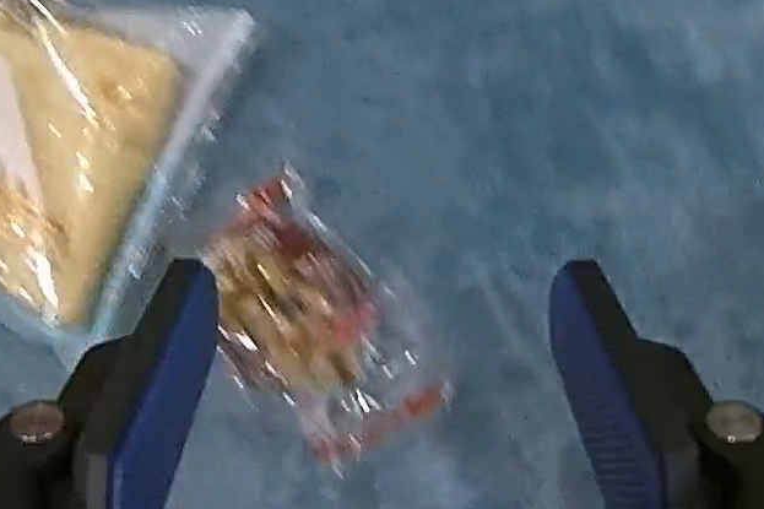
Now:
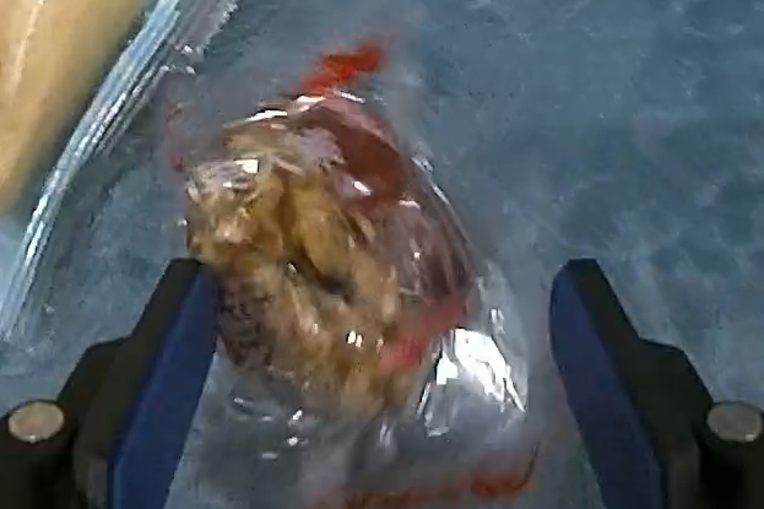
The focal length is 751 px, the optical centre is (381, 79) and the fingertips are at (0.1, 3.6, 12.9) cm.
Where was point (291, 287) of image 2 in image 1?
[268, 310]
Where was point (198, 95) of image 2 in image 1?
[187, 229]
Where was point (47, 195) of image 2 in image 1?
[103, 307]
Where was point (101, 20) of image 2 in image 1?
[121, 192]
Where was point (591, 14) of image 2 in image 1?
[423, 134]
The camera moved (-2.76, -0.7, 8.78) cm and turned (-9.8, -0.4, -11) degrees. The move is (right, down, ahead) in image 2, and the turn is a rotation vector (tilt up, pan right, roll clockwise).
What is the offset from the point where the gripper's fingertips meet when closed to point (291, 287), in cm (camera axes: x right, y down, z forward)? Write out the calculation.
Same point in image 1: (268, 310)
Lens distortion: too large to triangulate
Depth by eye ≈ 11.3 cm
Right of the camera = (x - centre x) * depth / focal length = (291 - 381) * 11.3 / 751 = -1.4 cm
Down from the camera = (y - centre y) * depth / focal length = (287 - 79) * 11.3 / 751 = 3.1 cm
From the fingertips = (right, down, depth) - fingertips = (-1.4, 3.1, 11.3) - (0.1, 3.6, 12.9) = (-1.5, -0.5, -1.6) cm
Between the fingers? yes
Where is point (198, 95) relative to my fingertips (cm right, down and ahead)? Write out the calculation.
Same point in image 1: (187, 229)
Lens distortion: too large to triangulate
Depth by eye ≈ 14.8 cm
Right of the camera = (x - centre x) * depth / focal length = (198 - 381) * 14.8 / 751 = -3.6 cm
Down from the camera = (y - centre y) * depth / focal length = (95 - 79) * 14.8 / 751 = 0.3 cm
From the fingertips = (right, down, depth) - fingertips = (-3.6, 0.3, 14.8) - (0.1, 3.6, 12.9) = (-3.7, -3.3, 1.9) cm
Between the fingers? no
